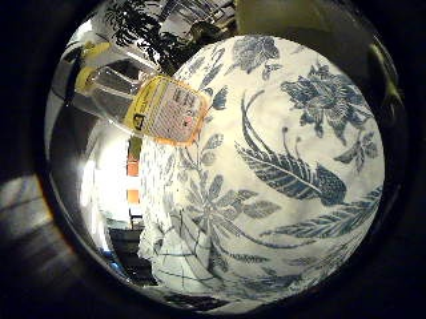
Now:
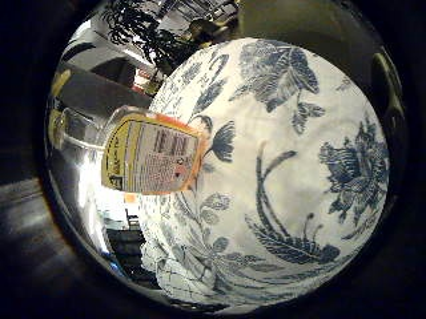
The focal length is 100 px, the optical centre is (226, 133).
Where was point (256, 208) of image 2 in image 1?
[242, 133]
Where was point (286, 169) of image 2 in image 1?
[260, 100]
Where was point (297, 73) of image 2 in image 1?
[266, 50]
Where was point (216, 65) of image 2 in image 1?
[216, 56]
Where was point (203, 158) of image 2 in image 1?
[205, 115]
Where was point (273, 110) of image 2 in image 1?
[251, 73]
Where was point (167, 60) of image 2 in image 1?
[171, 61]
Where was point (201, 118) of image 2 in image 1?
[205, 90]
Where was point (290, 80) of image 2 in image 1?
[262, 55]
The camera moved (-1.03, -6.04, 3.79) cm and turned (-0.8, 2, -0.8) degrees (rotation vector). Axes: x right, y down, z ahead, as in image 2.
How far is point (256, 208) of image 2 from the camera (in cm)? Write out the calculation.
Same point in image 1: (242, 133)
Lens distortion: too large to triangulate
Depth by eye ≈ 6.6 cm
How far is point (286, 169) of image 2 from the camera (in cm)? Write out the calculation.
Same point in image 1: (260, 100)
Lens distortion: too large to triangulate
Depth by eye ≈ 6.2 cm
